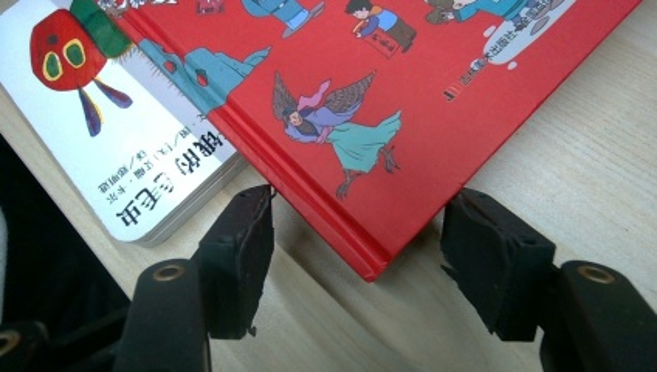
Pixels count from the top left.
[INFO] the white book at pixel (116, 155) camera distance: 0.116 m.
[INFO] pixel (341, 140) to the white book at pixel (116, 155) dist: 0.082 m.
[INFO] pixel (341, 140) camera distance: 0.087 m.
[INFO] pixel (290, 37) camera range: 0.096 m.
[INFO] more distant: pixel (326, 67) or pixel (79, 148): Pixel (79, 148).
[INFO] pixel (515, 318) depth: 0.067 m.
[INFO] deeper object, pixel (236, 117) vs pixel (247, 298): Pixel (236, 117).
